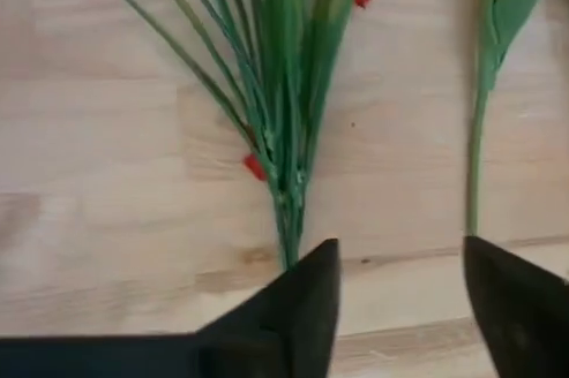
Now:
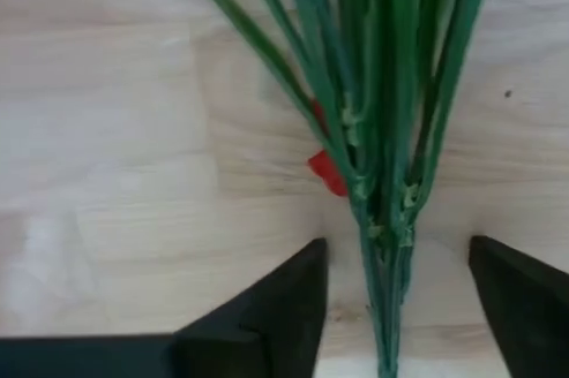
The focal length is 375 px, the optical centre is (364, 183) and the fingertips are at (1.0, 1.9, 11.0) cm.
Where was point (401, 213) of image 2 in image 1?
[295, 186]
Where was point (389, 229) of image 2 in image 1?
[289, 196]
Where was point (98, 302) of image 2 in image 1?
[92, 256]
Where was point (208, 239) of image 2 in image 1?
[177, 208]
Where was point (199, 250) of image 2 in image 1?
[170, 216]
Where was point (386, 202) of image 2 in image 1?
[288, 182]
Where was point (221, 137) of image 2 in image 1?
[189, 146]
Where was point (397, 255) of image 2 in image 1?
[294, 212]
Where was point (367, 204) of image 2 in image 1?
[277, 182]
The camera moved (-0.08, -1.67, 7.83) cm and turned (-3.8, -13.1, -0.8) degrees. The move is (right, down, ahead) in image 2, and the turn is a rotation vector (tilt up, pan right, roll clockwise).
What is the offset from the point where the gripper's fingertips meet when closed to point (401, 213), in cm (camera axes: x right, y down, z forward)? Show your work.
Same point in image 1: (295, 186)
Lens distortion: small
Without the rotation = (295, 186) rotated by (3.8, 13.1, 0.8) degrees = (382, 161)
Disparity in y = 161 - 213 = -52 px
Pixels from centre = 161 - 183 = -22 px
Depth = (focal length * move down - pixels from centre * move ahead) / disparity = (375 * (-1.67) - (-22) * 7.83) / (-52) = (-626.25 - (-172.26)) / (-52) = -453.99 / (-52) = 8.7 cm
Right of the camera = (x - centre x) * depth / focal length = (401 - 364) * 8.7 / 375 = 0.9 cm
Down from the camera = (y - centre y) * depth / focal length = (213 - 183) * 8.7 / 375 = 0.7 cm
From the fingertips = (right, down, depth) - fingertips = (0.9, 0.7, 8.7) - (1.0, 1.9, 11.0) = (-0.1, -1.2, -2.3) cm
Is that point where the fingertips would close? no
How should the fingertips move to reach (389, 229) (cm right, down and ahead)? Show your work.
Same point in image 1: (289, 196)
Lens distortion: small
Without the rotation = (289, 196) rotated by (3.8, 13.1, 0.8) degrees = (376, 171)
Disparity in y = 171 - 229 = -58 px
Pixels from centre = 171 - 183 = -12 px
Depth = (focal length * move down - pixels from centre * move ahead) / disparity = (375 * (-1.67) - (-12) * 7.83) / (-58) = (-626.25 - (-93.96)) / (-58) = -532.29 / (-58) = 9.2 cm
Right of the camera = (x - centre x) * depth / focal length = (389 - 364) * 9.2 / 375 = 0.6 cm
Down from the camera = (y - centre y) * depth / focal length = (229 - 183) * 9.2 / 375 = 1.1 cm
From the fingertips = (right, down, depth) - fingertips = (0.6, 1.1, 9.2) - (1.0, 1.9, 11.0) = (-0.4, -0.8, -1.8) cm
Is that point where the fingertips would close? maybe
